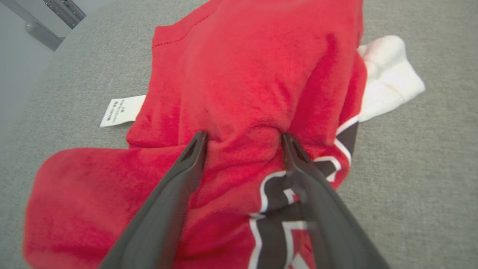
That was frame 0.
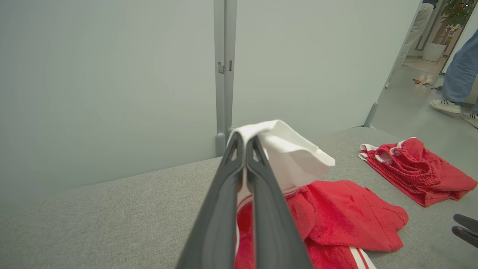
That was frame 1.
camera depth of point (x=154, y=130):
586 mm
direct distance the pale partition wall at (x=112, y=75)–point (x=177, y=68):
164 mm
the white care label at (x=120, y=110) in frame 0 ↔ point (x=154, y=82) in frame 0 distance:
31 mm
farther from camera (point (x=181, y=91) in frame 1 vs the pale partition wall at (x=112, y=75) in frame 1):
point (x=181, y=91) in frame 1
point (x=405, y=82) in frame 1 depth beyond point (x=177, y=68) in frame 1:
1878 mm
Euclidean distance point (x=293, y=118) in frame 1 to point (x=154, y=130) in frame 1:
577 mm
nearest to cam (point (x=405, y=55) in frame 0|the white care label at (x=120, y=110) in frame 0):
point (x=405, y=55) in frame 0
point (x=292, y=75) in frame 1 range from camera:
709 mm
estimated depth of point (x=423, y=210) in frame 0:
81 mm
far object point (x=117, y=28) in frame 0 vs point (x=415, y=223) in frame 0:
point (x=117, y=28) in frame 0
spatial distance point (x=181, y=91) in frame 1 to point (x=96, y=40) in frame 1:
229 mm
